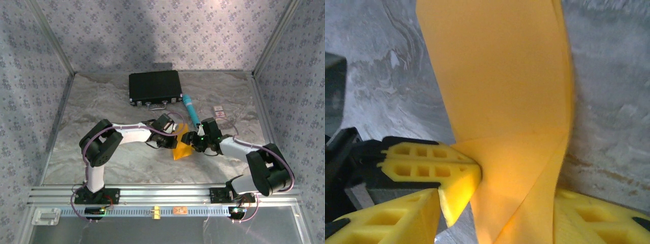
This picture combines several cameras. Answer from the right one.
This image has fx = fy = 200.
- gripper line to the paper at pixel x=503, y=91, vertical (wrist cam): Up 39 mm.
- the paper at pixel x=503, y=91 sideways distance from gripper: Right 8 mm.
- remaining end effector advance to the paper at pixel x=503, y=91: 41 mm.
